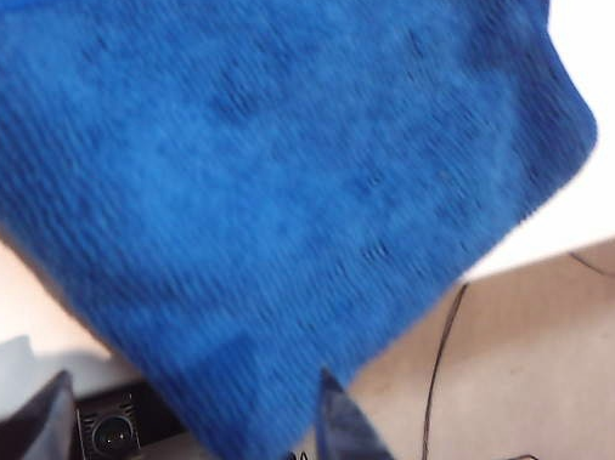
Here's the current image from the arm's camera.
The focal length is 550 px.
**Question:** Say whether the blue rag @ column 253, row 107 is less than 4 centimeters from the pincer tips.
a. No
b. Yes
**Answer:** a

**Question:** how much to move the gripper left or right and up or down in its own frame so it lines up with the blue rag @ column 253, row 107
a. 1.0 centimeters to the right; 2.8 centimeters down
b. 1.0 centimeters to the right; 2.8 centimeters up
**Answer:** b

